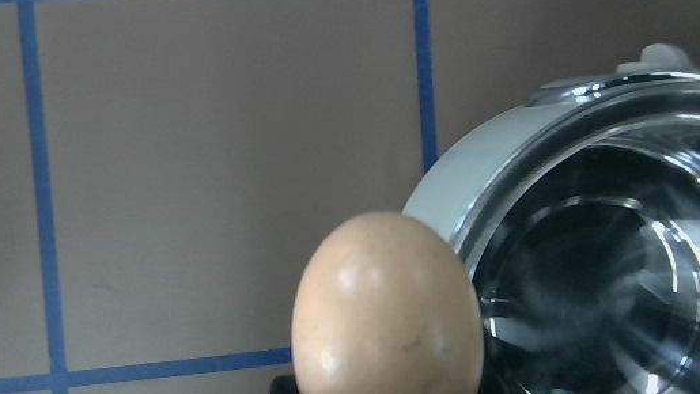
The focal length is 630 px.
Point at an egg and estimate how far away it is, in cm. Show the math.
Position in the image: (388, 328)
Edge pixels: (292, 343), (481, 343)
Apparent span = 481 - 292 = 189 px
Physical span ≈ 4.5 cm
Distance = focal length × physical span / apparent span = 630 × 4.5 / 189 = 15.0 cm
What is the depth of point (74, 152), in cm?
38.7
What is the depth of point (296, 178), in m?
0.39
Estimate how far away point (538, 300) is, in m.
0.38
